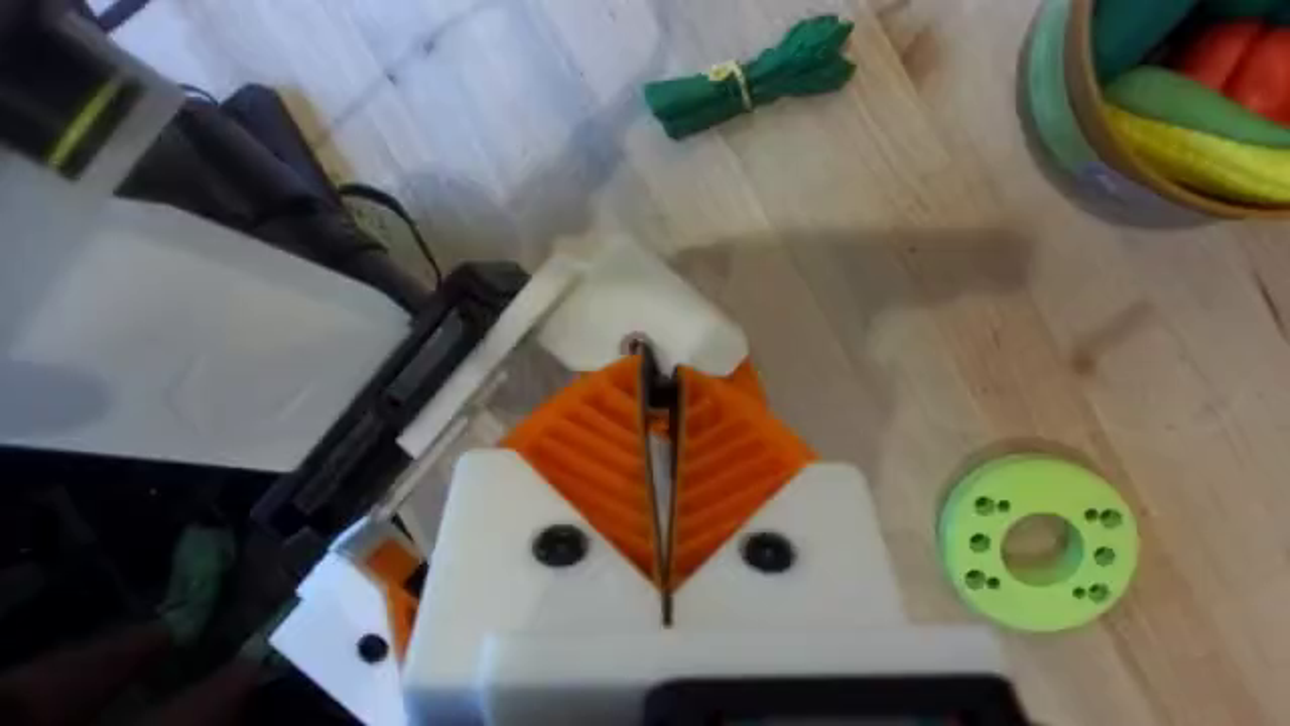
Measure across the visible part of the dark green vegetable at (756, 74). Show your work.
Real size ≈ 9.4 cm
Endpoints: (651, 108), (845, 46)
Size in the image = √((845 − 651)² + (108 − 46)²) = 204 px
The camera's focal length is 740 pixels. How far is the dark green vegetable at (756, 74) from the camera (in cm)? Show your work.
Distance from the camera = focal length × real size ÷ size in the image = 740 × 9.4 ÷ 204 = 34.1 cm
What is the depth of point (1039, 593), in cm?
36.1
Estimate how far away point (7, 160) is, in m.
0.118
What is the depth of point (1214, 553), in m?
0.366
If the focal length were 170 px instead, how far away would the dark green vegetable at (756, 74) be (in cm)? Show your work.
Distance from the camera = focal length × real size ÷ size in the image = 170 × 9.4 ÷ 204 = 7.8 cm
